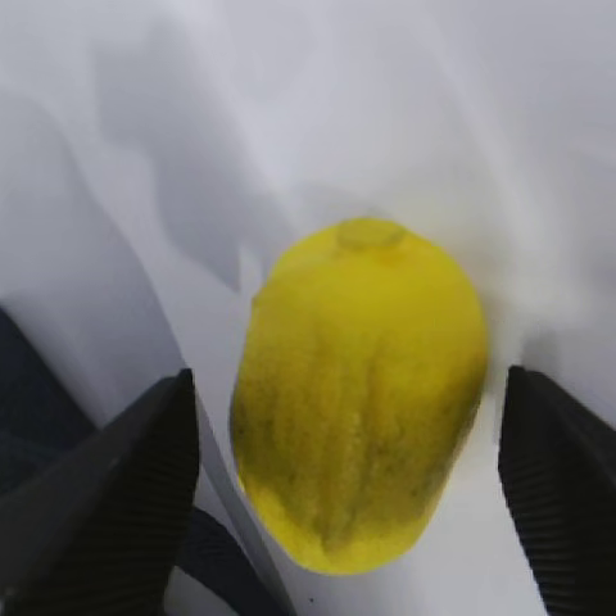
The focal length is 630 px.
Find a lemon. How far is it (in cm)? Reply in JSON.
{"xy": [362, 372], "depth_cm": 9.8}
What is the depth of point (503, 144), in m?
0.11
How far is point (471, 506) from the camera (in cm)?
13.9
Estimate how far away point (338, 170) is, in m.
0.14
